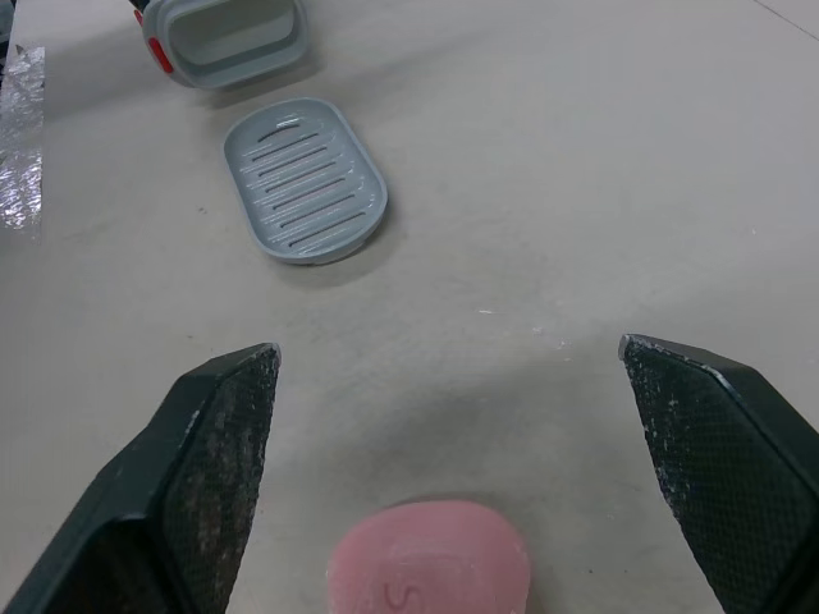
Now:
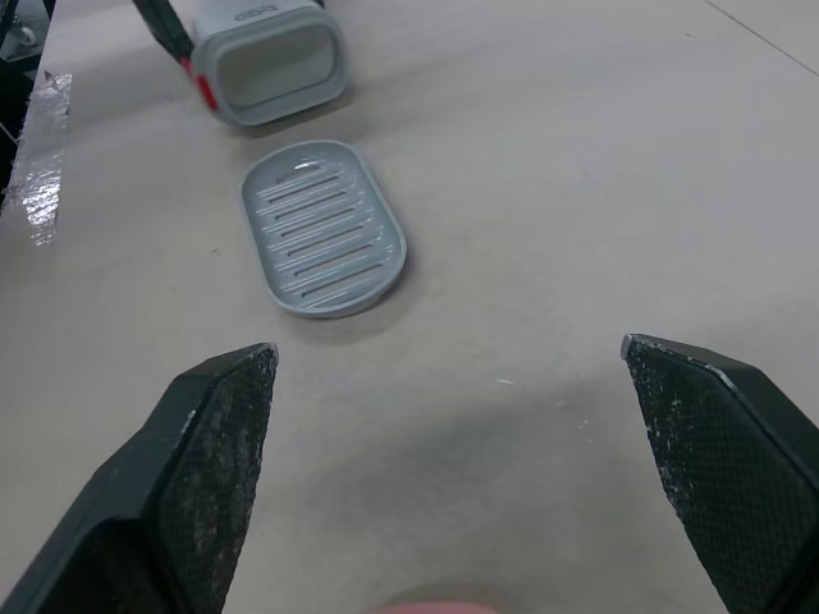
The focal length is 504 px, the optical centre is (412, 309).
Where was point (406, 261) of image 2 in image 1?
[387, 208]
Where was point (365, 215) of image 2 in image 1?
[346, 167]
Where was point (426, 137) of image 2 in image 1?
[403, 91]
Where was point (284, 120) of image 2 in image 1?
[262, 83]
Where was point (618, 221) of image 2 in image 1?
[590, 160]
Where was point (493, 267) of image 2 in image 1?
[471, 209]
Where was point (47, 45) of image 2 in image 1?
[16, 21]
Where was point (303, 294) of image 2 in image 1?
[290, 244]
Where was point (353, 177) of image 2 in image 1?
[333, 132]
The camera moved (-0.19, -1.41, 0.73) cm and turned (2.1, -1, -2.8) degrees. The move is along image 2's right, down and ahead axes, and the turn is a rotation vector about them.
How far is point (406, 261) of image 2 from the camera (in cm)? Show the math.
Match in image 1: (387, 208)
Lens distortion: small
Corrected for the turn = (387, 208) rotated by (-2.1, 1, 2.8) degrees = (400, 226)
Disparity in y = 226 − 261 = -35 px
Pixels from centre = 226 − 309 = -83 px
Depth = (focal length × move down − pixels from centre × move ahead) / disparity = (504 × (-1.41) − (-83) × 0.73) / (-35) = (-710.64 − (-60.59)) / (-35) = -650.05 / (-35) = 18.6 cm
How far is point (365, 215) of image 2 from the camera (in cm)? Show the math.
Match in image 1: (346, 167)
Lens distortion: small
Corrected for the turn = (346, 167) rotated by (-2.1, 1, 2.8) degrees = (362, 184)
Disparity in y = 184 − 215 = -31 px
Pixels from centre = 184 − 309 = -125 px
Depth = (focal length × move down − pixels from centre × move ahead) / disparity = (504 × (-1.41) − (-125) × 0.73) / (-31) = (-710.64 − (-91.25)) / (-31) = -619.39 / (-31) = 20.0 cm
